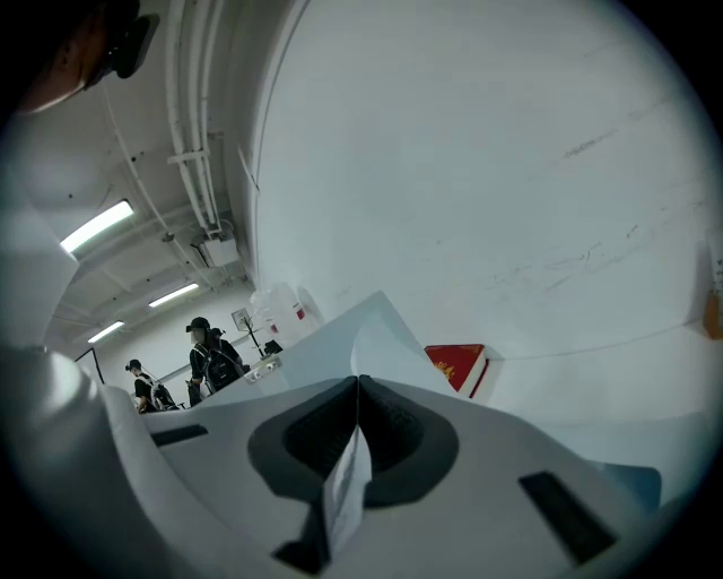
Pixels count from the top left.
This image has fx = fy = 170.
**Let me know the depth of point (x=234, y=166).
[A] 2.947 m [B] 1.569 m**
B

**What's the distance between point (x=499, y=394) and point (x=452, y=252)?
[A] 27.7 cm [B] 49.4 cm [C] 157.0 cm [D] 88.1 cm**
A

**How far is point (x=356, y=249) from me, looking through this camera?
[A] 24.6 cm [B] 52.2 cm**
B

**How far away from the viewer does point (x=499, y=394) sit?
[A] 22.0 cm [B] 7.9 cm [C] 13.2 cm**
A

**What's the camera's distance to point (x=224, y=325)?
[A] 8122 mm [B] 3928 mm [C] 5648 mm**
B

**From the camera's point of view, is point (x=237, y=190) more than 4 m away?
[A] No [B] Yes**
A

